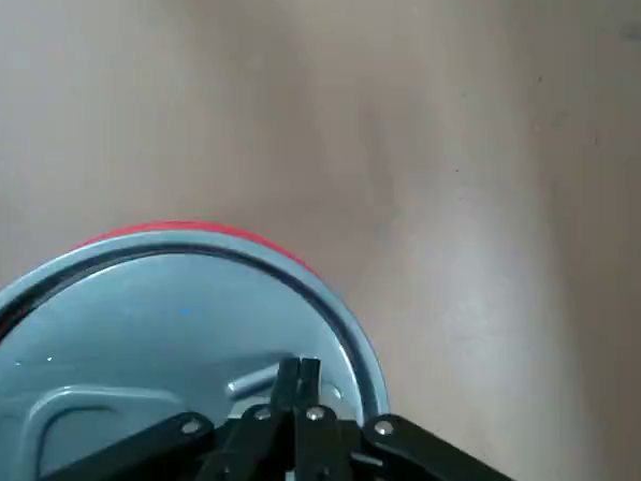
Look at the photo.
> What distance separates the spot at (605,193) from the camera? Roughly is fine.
~47 centimetres.
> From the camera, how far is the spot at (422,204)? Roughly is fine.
~41 centimetres.
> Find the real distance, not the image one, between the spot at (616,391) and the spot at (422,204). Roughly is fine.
~31 centimetres.
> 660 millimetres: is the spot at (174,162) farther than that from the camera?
No.
